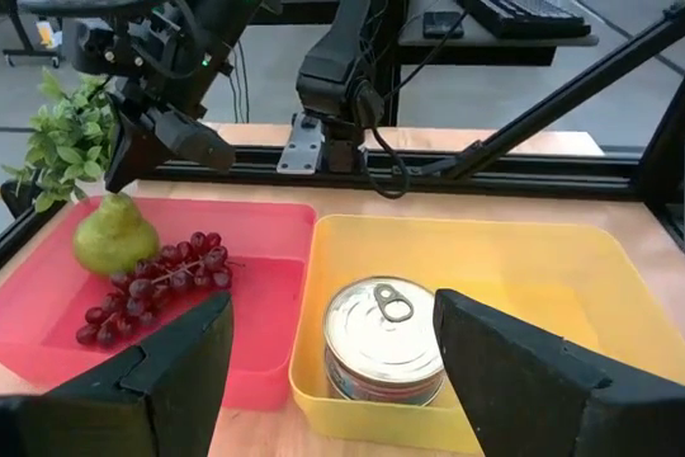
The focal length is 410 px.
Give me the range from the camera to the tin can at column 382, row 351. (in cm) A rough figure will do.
It's about 26 centimetres away.
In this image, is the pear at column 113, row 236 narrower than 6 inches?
yes
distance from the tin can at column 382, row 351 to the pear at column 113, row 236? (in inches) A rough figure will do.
Roughly 11 inches in a straight line.
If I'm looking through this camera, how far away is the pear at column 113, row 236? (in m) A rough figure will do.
I'd estimate 0.38 metres.
